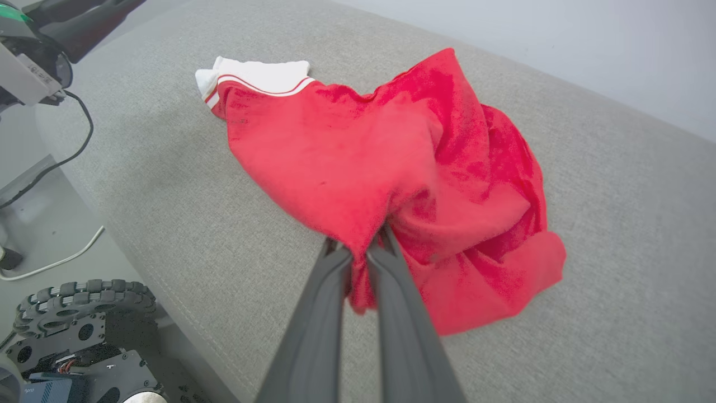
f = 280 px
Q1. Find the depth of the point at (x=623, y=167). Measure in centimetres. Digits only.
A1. 26.6

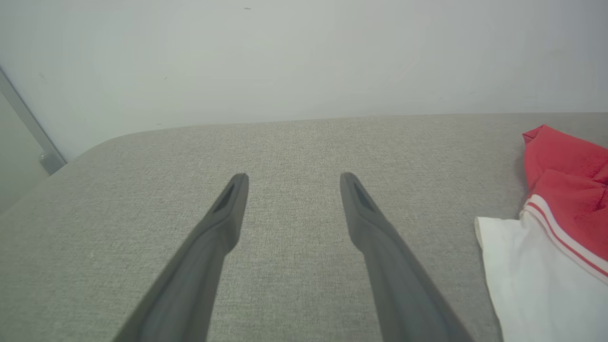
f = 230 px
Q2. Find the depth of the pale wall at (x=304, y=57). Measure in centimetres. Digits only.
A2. 49.2

